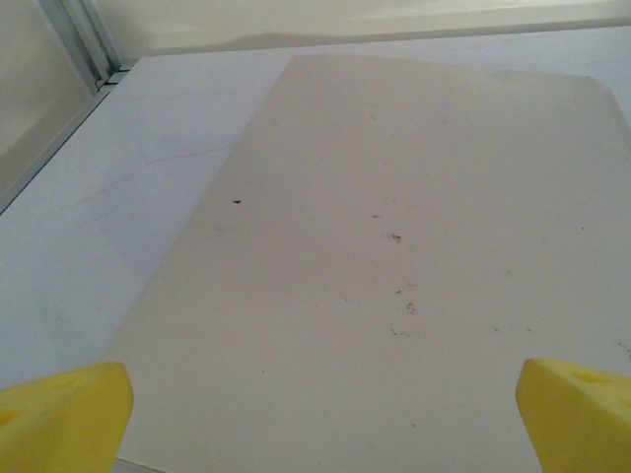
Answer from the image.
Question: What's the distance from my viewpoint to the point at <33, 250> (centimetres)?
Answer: 23.1

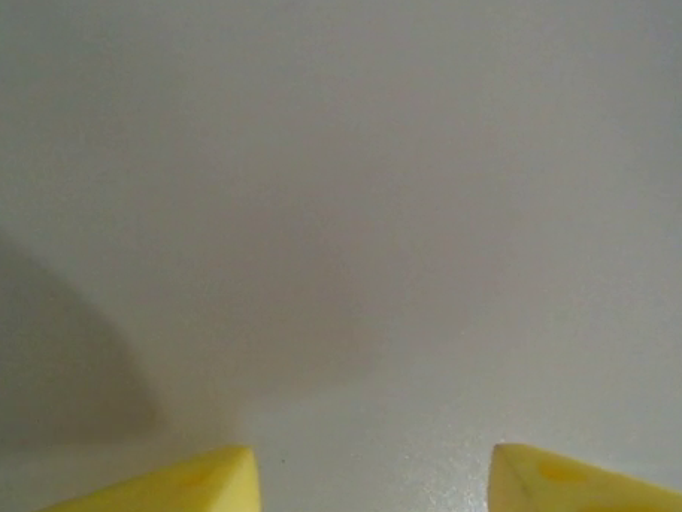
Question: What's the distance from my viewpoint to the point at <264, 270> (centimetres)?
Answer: 9.3

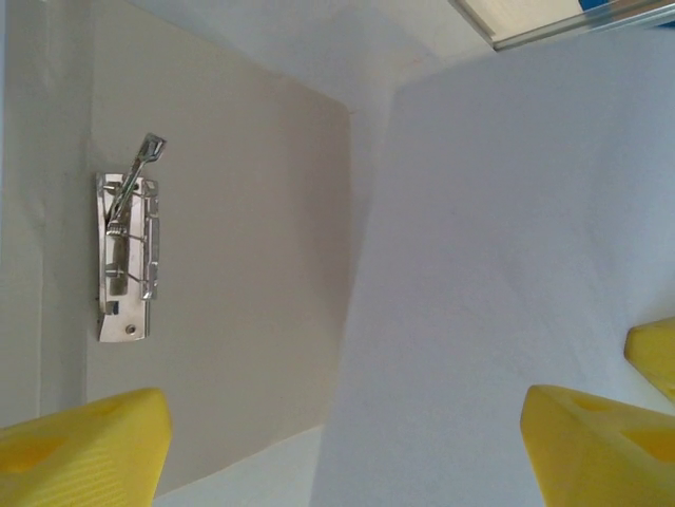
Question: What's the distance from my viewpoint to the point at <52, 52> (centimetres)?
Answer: 22.3

